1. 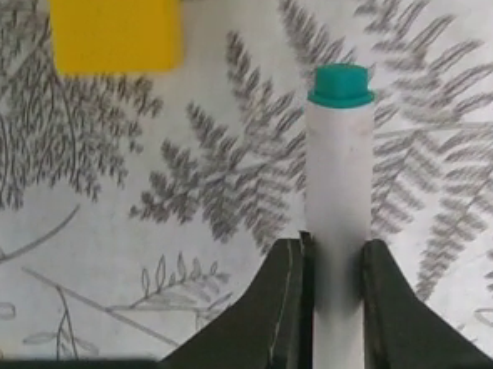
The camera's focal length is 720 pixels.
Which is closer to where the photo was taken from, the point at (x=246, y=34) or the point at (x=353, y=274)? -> the point at (x=353, y=274)
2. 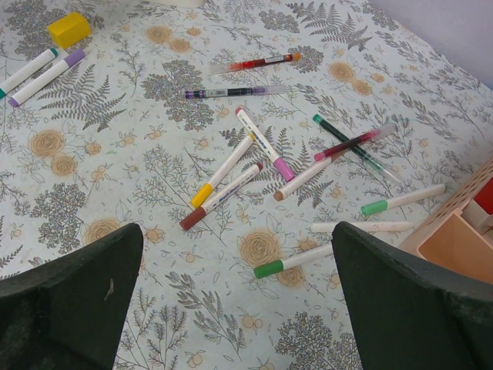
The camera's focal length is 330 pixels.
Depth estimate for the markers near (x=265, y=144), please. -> 42.8 centimetres
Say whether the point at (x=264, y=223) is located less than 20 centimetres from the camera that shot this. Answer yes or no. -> no
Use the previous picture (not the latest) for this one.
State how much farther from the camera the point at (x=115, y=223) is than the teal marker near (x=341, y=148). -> 6.1 centimetres
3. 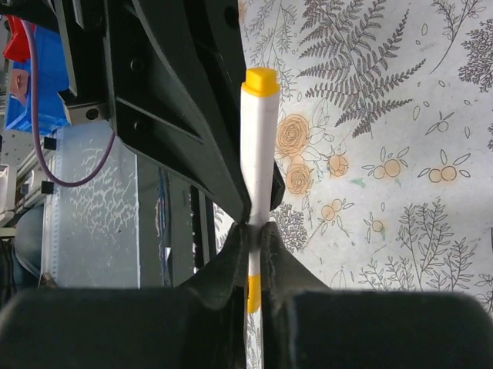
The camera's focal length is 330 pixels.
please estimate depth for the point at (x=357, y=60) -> 26.4 centimetres
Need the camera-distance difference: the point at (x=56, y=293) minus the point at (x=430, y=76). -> -18.9 centimetres
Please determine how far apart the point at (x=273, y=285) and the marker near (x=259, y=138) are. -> 6.0 centimetres
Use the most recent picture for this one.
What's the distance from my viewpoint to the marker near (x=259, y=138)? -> 12.2 centimetres
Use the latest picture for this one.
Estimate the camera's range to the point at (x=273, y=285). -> 7.6 centimetres
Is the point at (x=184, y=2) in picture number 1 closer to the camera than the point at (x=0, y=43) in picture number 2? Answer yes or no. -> yes
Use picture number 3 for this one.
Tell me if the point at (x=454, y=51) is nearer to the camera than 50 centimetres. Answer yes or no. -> yes
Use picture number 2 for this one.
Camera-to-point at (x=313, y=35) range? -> 55.1 centimetres
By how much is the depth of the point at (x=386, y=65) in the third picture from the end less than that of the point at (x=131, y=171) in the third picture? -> 32.4 centimetres
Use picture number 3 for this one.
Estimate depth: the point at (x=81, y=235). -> 61.7 centimetres
